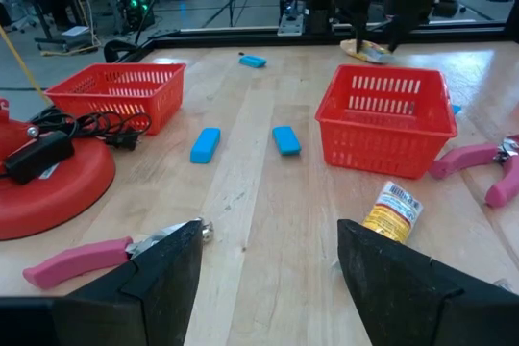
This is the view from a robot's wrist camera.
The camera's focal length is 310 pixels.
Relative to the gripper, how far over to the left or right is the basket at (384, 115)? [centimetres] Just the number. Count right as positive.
+17.0
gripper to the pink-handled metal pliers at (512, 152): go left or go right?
right
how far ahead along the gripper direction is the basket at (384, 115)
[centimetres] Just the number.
29.3
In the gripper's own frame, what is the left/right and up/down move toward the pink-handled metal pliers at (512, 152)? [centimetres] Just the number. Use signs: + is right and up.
(+24.8, -2.2)
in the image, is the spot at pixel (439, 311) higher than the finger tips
no
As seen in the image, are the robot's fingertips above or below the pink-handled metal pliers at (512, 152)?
below
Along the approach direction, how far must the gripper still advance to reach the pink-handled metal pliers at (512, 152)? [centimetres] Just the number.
18.6
